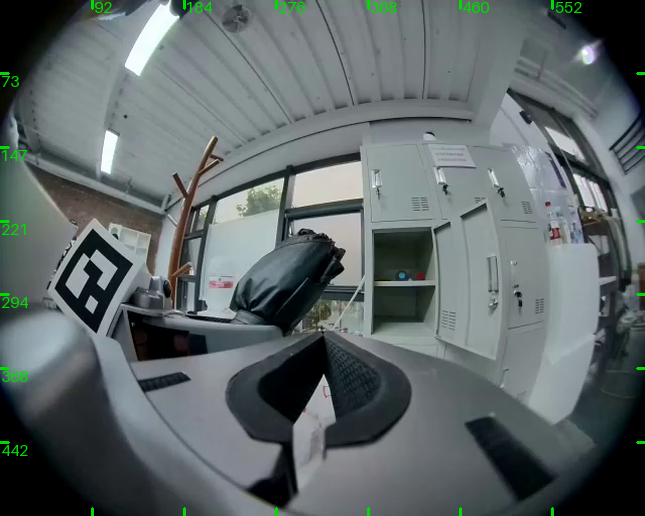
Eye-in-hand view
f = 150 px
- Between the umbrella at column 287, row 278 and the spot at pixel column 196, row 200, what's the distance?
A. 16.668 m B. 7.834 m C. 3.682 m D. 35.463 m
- C
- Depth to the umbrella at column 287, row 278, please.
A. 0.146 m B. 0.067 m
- A
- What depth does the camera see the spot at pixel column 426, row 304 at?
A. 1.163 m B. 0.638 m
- B
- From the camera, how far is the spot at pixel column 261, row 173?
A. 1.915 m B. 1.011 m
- A
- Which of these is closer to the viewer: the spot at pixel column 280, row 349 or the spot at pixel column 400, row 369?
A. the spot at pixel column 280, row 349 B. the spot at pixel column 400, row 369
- B
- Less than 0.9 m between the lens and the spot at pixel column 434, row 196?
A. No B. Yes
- B
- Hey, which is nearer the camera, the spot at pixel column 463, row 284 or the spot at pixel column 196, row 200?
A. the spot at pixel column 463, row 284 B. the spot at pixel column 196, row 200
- A
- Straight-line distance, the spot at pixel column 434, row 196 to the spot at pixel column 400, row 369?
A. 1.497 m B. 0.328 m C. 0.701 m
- C
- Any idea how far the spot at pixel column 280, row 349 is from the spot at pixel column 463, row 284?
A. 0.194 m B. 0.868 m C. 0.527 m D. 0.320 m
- C
